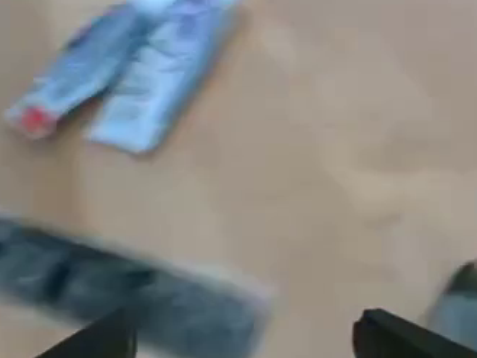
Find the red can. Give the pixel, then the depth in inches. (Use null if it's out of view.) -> null
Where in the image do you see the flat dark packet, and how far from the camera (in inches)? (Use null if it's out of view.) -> x=112, y=289, 6.4 inches
